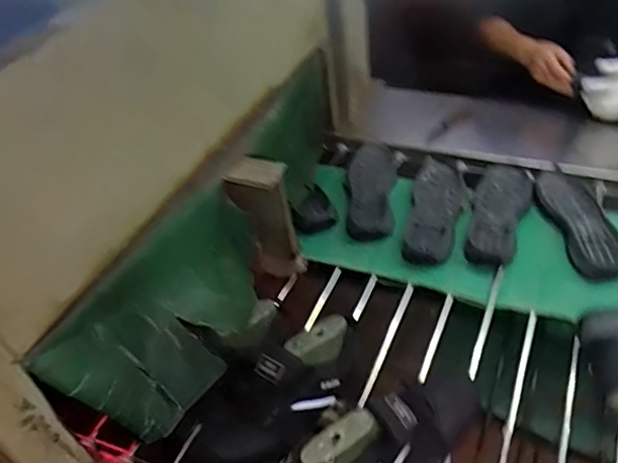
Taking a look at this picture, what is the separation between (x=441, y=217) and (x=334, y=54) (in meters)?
0.425

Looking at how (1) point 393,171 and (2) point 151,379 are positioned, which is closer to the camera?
(2) point 151,379

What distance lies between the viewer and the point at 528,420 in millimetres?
1072

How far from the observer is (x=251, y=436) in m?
0.760

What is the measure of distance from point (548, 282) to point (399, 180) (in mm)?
376

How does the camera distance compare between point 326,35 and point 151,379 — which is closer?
point 151,379

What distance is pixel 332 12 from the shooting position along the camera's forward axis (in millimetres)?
1146

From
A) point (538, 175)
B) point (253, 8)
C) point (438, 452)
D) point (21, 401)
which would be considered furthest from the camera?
point (538, 175)

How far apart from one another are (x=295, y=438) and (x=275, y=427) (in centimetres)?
3.9

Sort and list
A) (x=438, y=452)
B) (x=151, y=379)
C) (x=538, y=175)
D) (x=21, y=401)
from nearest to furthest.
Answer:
1. (x=21, y=401)
2. (x=438, y=452)
3. (x=151, y=379)
4. (x=538, y=175)

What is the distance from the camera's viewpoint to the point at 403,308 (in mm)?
948

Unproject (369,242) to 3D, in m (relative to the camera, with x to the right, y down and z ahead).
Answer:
(0.115, 0.020, 1.057)

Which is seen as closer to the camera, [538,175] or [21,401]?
[21,401]

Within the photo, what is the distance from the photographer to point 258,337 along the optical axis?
828 millimetres

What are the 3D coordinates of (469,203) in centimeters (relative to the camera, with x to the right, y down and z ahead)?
(31.3, -5.4, 108.2)

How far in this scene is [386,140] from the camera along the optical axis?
4.093ft

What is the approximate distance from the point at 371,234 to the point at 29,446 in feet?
2.142

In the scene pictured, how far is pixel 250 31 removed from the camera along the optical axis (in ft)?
3.261

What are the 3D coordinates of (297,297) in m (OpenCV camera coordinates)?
(-0.019, 0.115, 0.983)

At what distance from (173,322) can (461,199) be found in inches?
24.05

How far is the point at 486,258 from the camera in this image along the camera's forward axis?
0.988m

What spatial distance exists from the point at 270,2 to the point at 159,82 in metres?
0.285

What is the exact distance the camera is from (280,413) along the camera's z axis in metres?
0.756
